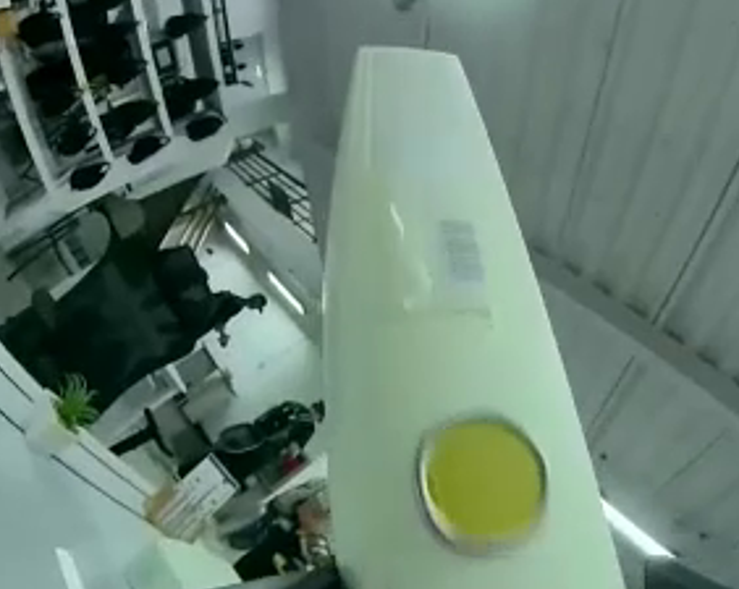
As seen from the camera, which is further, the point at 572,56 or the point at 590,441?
the point at 590,441

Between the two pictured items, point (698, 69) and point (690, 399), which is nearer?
point (698, 69)

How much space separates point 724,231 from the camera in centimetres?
137.4

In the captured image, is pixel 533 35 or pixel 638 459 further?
pixel 638 459

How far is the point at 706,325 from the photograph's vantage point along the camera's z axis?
1.616 metres

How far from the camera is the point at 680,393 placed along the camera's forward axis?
1892 mm

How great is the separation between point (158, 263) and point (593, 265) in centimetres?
219.7

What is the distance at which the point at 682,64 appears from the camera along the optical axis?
1256 millimetres

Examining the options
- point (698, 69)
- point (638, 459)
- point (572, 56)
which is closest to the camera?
point (698, 69)

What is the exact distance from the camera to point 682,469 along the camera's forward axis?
6.709 ft

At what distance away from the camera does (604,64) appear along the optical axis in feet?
5.171

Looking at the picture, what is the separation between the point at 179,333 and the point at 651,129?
7.256ft

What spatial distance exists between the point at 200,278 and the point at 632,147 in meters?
2.006

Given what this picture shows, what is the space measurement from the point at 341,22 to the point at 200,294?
2.707m

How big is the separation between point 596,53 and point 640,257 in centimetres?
107.8

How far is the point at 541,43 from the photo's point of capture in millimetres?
1811

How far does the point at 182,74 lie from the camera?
2661 mm

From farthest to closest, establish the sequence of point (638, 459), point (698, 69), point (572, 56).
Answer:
point (638, 459)
point (572, 56)
point (698, 69)

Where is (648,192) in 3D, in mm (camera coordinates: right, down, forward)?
(1324, -573, 1649)

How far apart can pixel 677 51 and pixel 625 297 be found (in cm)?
135.7

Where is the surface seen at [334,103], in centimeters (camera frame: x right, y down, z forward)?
(-38.6, -179.5, 379.1)

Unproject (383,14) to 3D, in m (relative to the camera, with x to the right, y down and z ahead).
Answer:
(-0.004, -2.015, 2.708)

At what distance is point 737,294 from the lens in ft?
4.597
